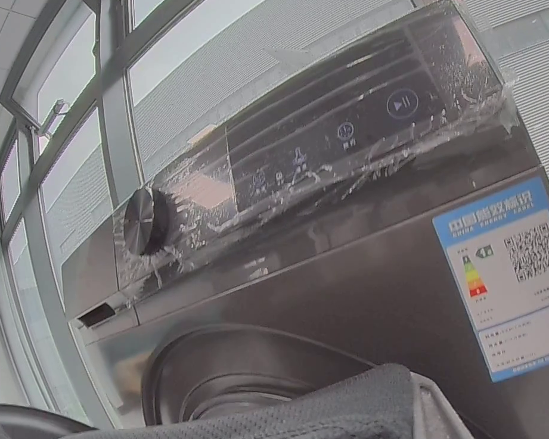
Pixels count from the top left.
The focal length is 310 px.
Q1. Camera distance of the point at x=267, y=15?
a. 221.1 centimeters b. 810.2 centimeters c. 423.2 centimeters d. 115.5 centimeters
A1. d

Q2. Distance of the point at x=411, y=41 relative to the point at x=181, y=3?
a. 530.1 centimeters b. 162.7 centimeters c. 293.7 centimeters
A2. b

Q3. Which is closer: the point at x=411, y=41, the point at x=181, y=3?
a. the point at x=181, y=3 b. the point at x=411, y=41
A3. b

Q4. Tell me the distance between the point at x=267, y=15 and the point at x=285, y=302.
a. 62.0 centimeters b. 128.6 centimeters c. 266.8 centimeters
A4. b

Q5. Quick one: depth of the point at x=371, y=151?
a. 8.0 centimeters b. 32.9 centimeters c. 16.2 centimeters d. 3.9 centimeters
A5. c

